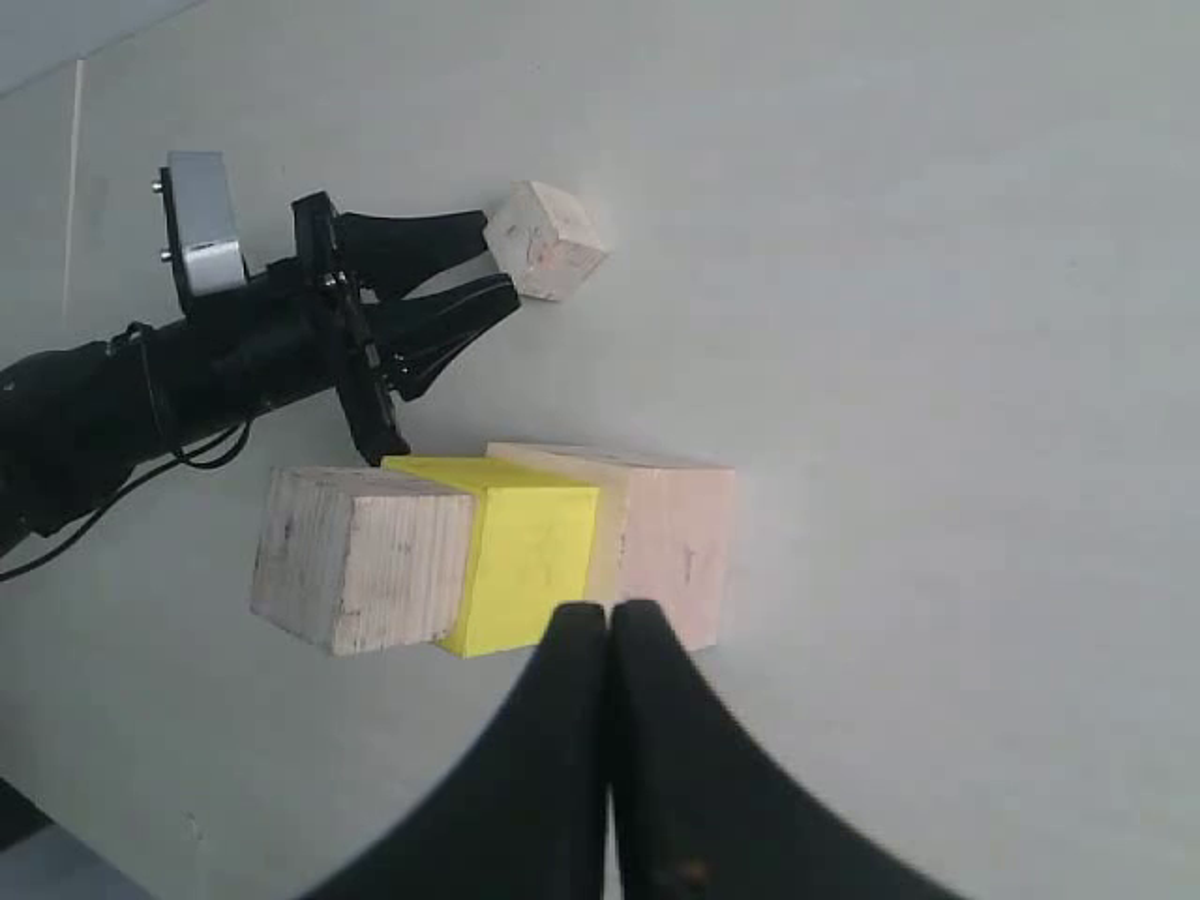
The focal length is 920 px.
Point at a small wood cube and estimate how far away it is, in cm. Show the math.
Pixel: (360, 567)
Edge pixels: (260, 548), (464, 577)
Apparent size = √((464 - 260)² + (577 - 548)²) = 206 px
True size ≈ 7.0 cm
Depth = focal length · true size / apparent size = 920 · 7.0 / 206 = 31.3 cm
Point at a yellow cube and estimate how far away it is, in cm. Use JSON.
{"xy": [535, 516], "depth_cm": 35.1}
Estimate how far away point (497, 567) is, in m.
0.34
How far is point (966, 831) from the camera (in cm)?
35.4
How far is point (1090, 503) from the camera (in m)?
0.34
